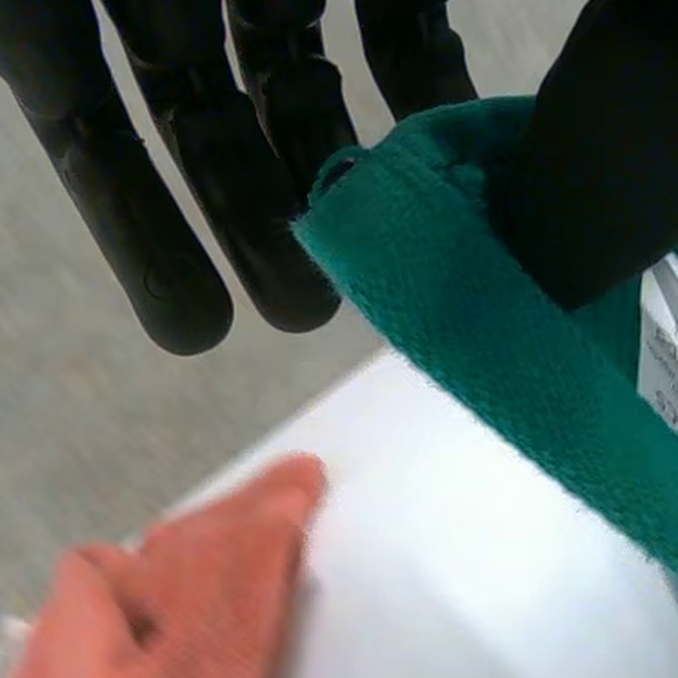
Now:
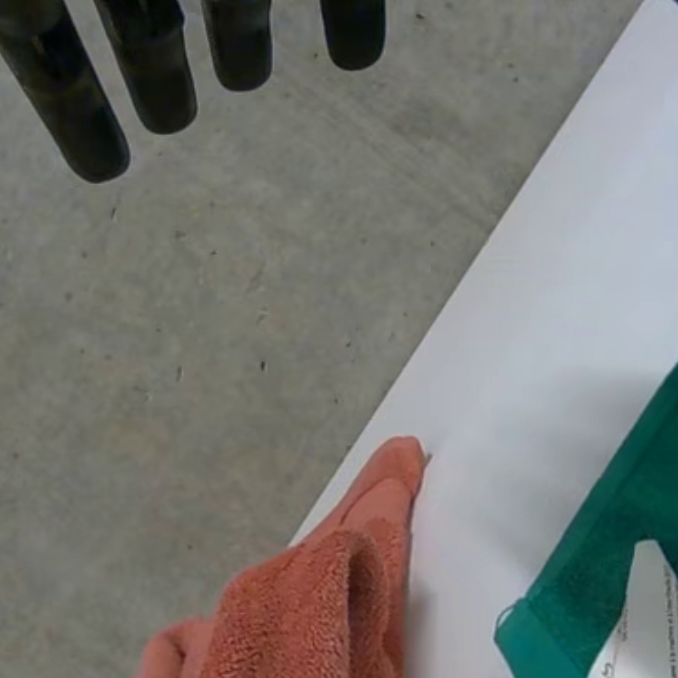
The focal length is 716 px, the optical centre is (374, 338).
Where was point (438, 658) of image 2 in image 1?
[319, 628]
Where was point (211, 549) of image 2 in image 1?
[105, 492]
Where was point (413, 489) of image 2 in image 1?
[315, 504]
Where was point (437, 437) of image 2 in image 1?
[341, 469]
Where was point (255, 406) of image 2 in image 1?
[188, 388]
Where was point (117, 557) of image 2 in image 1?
[22, 472]
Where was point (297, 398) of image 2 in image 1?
[224, 394]
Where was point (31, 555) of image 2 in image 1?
out of view
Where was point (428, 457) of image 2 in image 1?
[330, 482]
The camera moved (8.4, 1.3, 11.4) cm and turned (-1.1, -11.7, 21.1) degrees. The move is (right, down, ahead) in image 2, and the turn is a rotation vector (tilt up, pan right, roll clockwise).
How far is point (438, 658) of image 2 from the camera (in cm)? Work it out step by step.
Match in image 1: (319, 628)
Lens distortion: small
Corrected for the turn = (319, 628) rotated by (1.1, 11.7, -21.1) degrees = (570, 591)
Disparity in x = 570 - 438 = 132 px
Pixels from centre = 570 - 374 = 196 px
Depth = (focal length * move right - pixels from centre * move ahead) / disparity = (716 * 8.4 - 196 * 11.4) / 132 = (6014.4 - 2234.4) / 132 = 3780 / 132 = 28.6 cm
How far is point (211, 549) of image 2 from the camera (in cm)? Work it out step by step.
Match in image 1: (105, 492)
Lens distortion: small
Corrected for the turn = (105, 492) rotated by (1.1, 11.7, -21.1) degrees = (326, 528)
Disparity in x = 326 - 211 = 115 px
Pixels from centre = 326 - 374 = -48 px
Depth = (focal length * move right - pixels from centre * move ahead) / disparity = (716 * 8.4 - (-48) * 11.4) / 115 = (6014.4 - (-547.2)) / 115 = 6561.6 / 115 = 57.1 cm
